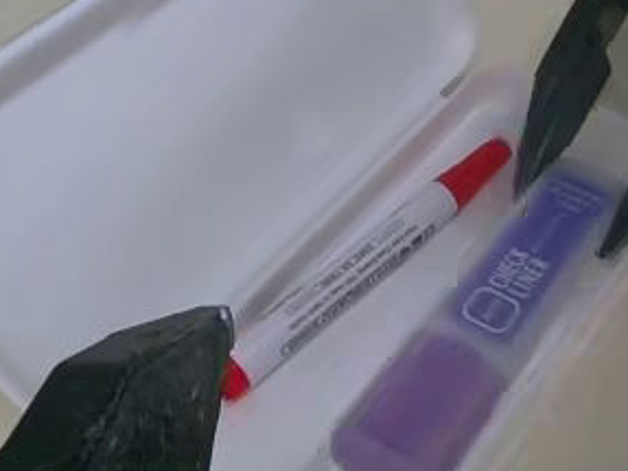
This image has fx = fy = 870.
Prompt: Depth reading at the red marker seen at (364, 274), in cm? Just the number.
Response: 28.1

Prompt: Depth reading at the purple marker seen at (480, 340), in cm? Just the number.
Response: 23.7

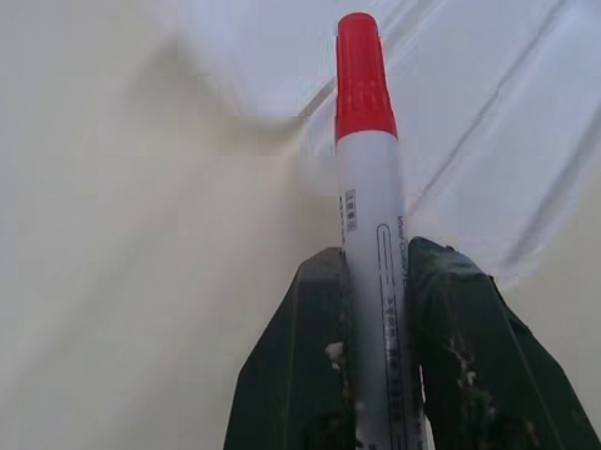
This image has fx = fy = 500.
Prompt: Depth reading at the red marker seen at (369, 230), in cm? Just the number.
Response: 9.3

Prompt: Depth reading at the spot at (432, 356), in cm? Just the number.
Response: 7.5

